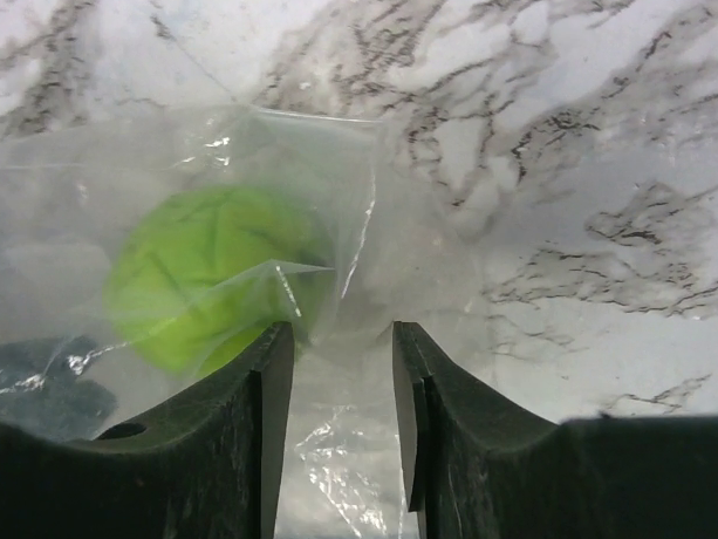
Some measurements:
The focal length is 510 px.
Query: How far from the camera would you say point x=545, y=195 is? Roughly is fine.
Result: approx. 6in
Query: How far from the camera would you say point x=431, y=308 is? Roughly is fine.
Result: approx. 7in
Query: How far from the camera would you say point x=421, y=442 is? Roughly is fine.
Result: approx. 4in
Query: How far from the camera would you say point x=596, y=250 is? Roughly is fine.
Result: approx. 6in
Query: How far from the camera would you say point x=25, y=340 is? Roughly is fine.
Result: approx. 9in
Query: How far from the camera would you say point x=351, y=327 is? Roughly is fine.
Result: approx. 8in
